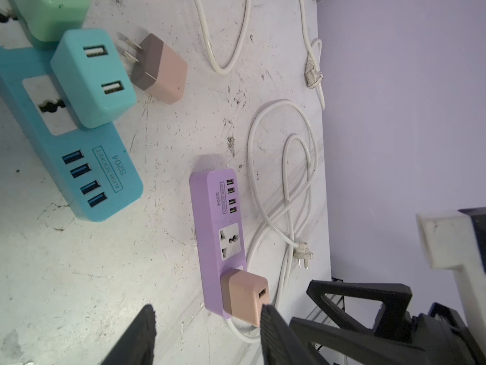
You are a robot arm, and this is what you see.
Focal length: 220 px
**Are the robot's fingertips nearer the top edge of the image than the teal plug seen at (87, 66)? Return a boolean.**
false

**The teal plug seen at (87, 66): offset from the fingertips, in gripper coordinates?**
0.064 m to the left / 0.091 m up / 0.071 m forward

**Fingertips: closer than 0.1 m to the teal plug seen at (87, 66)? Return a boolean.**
false

